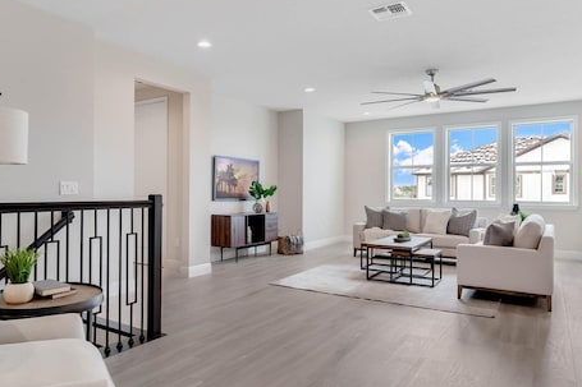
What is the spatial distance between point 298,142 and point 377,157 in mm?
2235

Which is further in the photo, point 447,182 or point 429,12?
point 447,182

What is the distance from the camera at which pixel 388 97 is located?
7628 mm

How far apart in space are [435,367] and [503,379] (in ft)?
1.23

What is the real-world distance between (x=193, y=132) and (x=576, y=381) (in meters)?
4.60

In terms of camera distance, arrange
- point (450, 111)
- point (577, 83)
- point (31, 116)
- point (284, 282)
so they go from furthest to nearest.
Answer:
point (450, 111) > point (577, 83) > point (284, 282) > point (31, 116)

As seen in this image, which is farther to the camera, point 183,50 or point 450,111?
point 450,111

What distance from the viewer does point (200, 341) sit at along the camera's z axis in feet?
10.6

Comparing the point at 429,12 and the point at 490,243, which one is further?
the point at 490,243

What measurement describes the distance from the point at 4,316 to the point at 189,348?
1.40 metres

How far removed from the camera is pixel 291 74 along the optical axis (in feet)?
19.4

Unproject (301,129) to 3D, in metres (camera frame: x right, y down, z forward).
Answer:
(0.17, -1.22, 8.36)

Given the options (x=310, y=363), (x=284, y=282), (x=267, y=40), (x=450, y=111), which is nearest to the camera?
(x=310, y=363)

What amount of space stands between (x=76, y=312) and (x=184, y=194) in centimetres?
362

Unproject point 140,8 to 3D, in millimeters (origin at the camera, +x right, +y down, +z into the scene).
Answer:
(-1293, -1587, 3596)

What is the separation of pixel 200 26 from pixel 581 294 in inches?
196

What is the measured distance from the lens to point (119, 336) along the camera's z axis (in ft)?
10.4

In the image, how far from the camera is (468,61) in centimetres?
544

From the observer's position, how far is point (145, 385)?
249 centimetres

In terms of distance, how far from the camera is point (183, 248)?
229 inches

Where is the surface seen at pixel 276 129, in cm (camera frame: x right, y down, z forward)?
(-30, -125, 856)

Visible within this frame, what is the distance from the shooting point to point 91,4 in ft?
11.4

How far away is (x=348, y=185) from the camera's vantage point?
10.1 m
